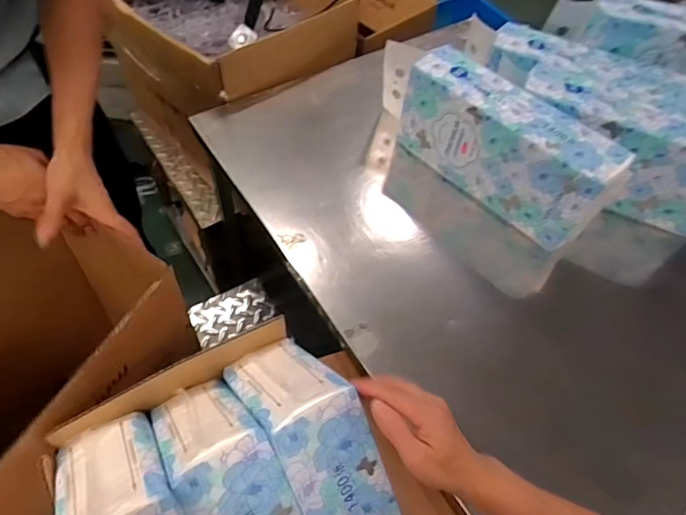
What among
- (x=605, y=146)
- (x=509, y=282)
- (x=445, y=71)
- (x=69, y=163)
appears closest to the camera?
(x=69, y=163)

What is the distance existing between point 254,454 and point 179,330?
26.9cm

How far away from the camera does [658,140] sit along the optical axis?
722 millimetres

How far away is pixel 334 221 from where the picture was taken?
3.396 feet

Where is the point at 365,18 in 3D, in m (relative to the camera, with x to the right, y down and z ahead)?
(0.056, -0.611, 1.269)

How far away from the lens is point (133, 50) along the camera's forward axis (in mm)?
1054

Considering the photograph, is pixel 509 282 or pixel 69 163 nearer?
pixel 69 163

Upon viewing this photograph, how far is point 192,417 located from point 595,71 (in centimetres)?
77.0

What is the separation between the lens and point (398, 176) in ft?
3.080

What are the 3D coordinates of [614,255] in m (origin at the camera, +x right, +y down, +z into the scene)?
(0.493, -0.003, 0.923)

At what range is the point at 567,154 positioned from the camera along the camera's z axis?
69.0 centimetres

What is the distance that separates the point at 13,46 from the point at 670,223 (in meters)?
1.017

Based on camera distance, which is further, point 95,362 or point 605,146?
point 605,146

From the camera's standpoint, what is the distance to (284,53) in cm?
103.4

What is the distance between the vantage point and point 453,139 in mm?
807

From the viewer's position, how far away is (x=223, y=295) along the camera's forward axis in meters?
1.059

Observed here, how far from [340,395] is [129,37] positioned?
3.136ft

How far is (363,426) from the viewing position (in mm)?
452

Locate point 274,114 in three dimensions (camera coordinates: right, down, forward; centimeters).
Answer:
(-13.8, -28.5, 97.3)

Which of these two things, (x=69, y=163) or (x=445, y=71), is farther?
(x=445, y=71)

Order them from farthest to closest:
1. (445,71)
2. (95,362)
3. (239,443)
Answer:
1. (445,71)
2. (95,362)
3. (239,443)

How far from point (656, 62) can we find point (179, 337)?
32.31 inches

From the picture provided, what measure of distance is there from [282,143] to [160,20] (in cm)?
48.0
